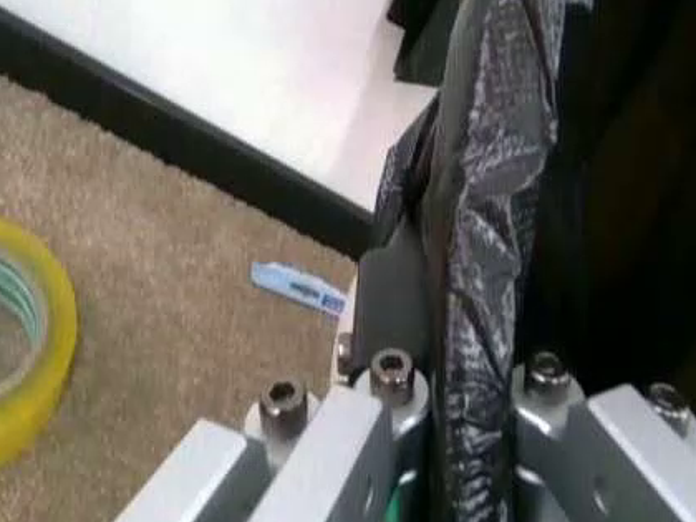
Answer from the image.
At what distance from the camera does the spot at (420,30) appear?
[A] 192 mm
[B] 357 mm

B

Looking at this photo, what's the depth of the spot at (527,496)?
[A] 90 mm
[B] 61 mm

A

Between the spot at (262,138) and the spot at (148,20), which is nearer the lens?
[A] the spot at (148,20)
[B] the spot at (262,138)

A

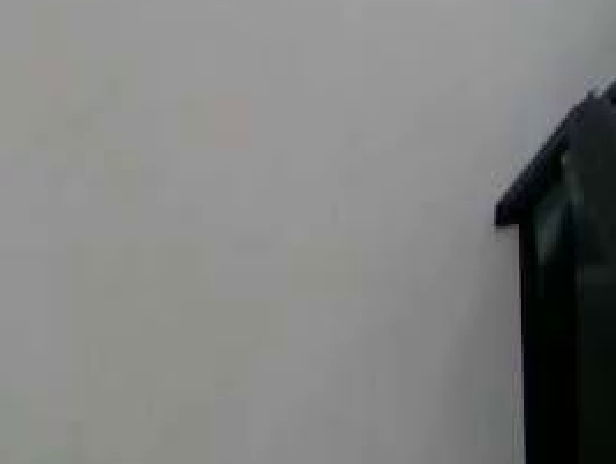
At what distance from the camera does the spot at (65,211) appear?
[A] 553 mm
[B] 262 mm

A

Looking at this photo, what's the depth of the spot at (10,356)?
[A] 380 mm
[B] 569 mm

B

